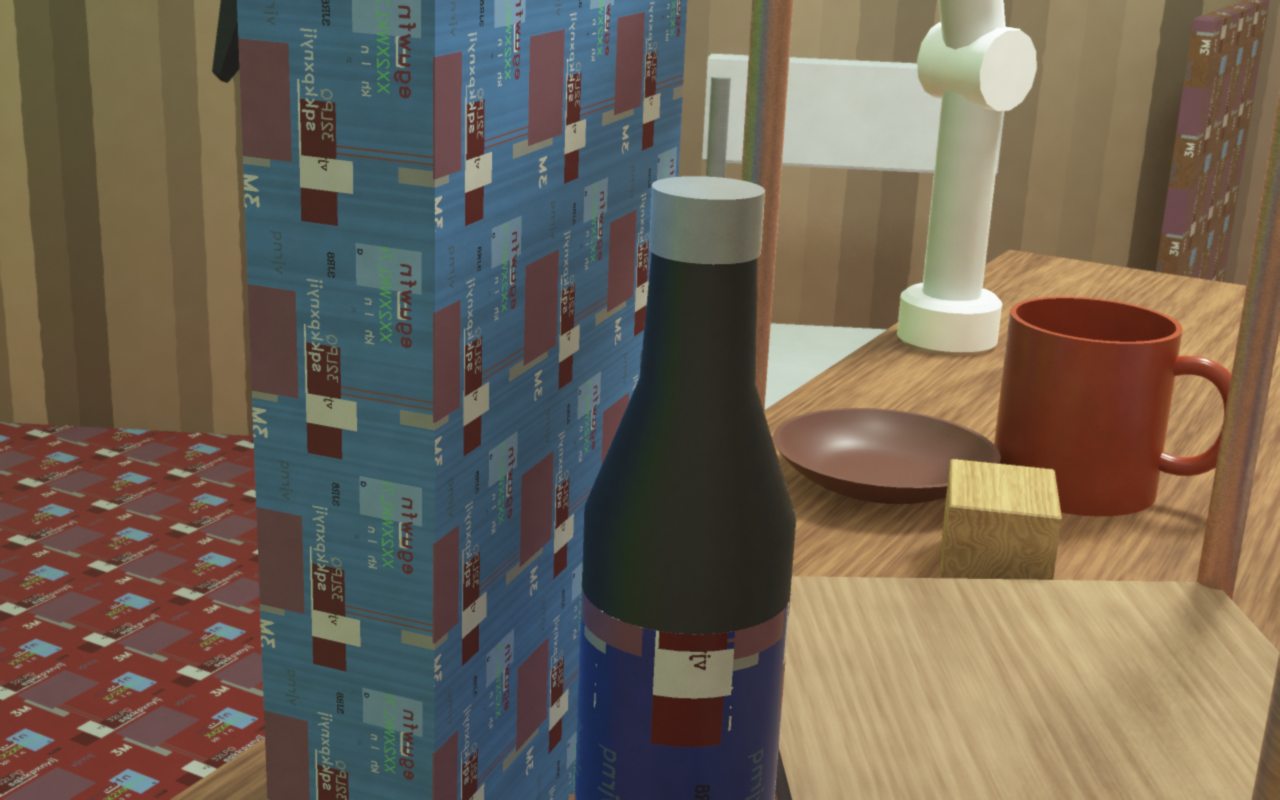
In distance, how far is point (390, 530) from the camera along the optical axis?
1.431ft

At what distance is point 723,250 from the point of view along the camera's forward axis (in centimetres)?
41.9

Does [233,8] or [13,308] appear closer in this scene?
[233,8]

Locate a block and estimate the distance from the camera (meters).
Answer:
[1000, 522], 0.722 meters

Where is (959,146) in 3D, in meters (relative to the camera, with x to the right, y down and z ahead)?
(0.208, -0.165, 1.054)

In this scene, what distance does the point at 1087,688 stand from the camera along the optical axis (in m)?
0.622

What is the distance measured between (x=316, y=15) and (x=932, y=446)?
560 mm

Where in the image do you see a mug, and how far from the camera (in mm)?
(1096, 400), 811 mm

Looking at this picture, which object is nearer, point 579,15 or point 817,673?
point 579,15

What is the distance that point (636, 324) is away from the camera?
555 mm

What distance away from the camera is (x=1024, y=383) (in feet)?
2.728

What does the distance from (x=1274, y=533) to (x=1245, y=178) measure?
7.512ft

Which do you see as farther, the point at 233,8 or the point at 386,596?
the point at 233,8

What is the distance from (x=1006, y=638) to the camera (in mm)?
659

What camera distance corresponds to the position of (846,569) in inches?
29.79

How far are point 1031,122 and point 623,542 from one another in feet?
8.617

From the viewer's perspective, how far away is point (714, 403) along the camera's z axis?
431 millimetres

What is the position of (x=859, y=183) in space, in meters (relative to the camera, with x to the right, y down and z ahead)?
(0.400, -0.395, 2.958)

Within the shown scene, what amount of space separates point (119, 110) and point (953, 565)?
2.568m
